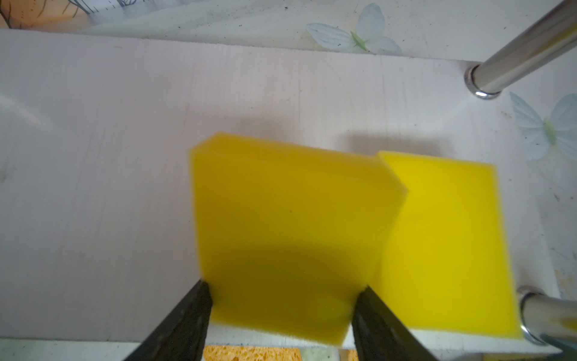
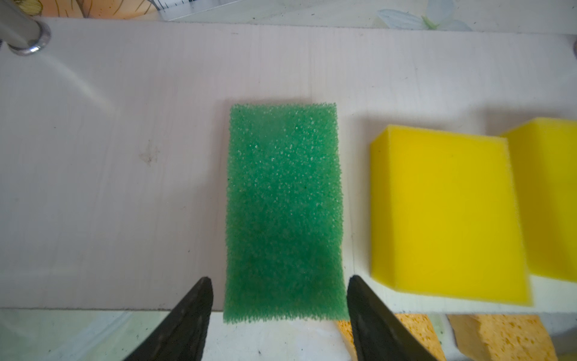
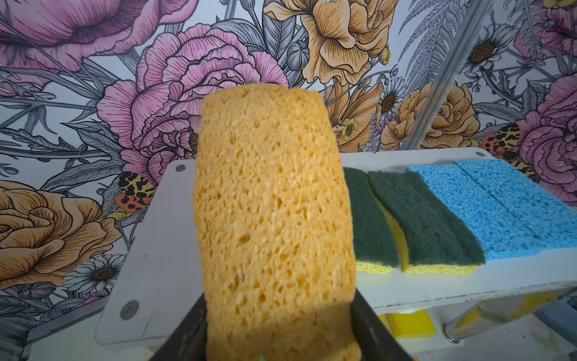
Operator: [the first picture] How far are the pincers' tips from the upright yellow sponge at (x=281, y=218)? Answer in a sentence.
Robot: It measures 4.4 cm.
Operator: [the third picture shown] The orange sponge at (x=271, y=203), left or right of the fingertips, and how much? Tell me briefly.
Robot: Best guess: 0.3 cm to the left.
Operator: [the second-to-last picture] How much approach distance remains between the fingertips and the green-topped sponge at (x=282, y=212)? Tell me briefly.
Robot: 3.1 cm forward.
